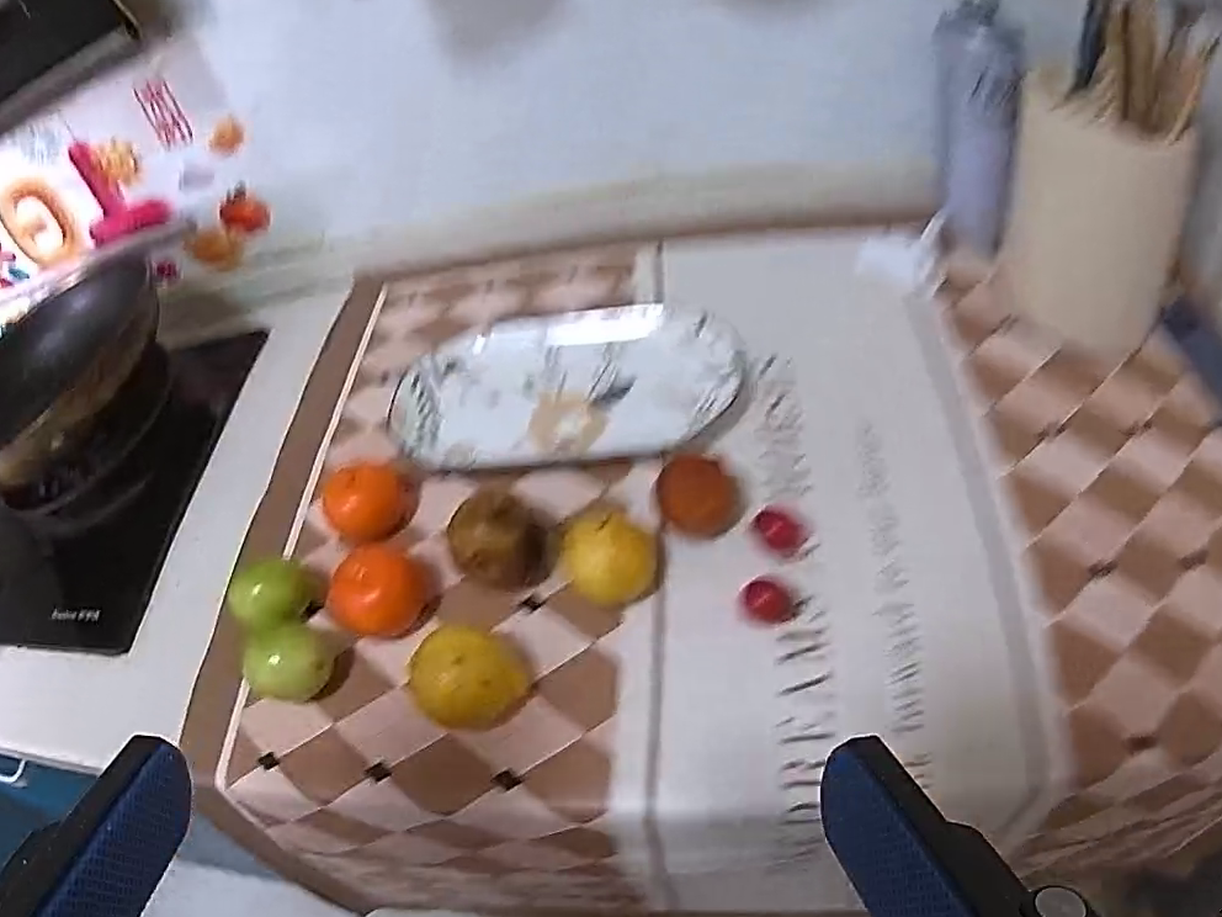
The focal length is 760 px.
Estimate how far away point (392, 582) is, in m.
0.488
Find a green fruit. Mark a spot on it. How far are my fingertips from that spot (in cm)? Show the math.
Where the fingertips would meet: at (511, 732), depth ≈ 12.9 cm
Green fruit: at (287, 663), depth ≈ 47.6 cm
Ahead = object depth - fingertip depth = 47.6 - 12.9 = 34.7 cm
Right of the fingertips ≈ -14.2 cm
Down from the fingertips ≈ 5.5 cm
Distance = √(ahead² + right² + down²) = √(34.7² + (-14.2)² + 5.5²) = 37.9 cm
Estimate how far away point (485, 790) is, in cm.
42.8
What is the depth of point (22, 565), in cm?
68.5
